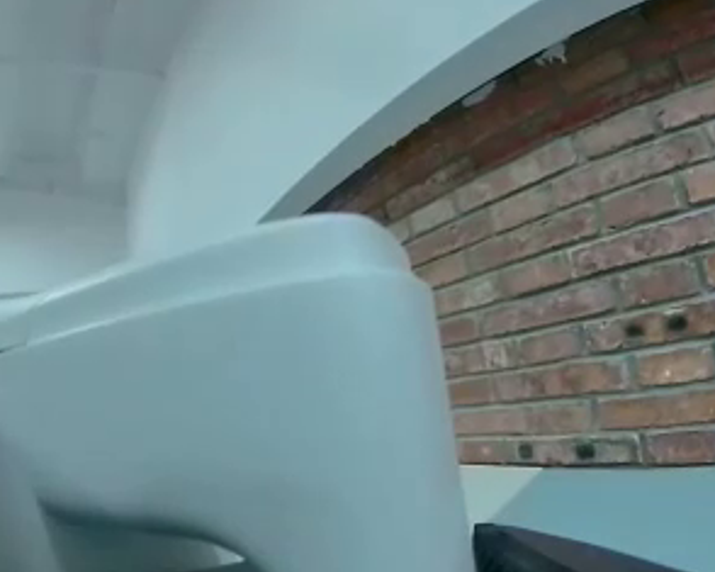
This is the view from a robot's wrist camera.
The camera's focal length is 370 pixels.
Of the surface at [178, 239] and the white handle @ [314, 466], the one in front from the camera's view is the white handle @ [314, 466].
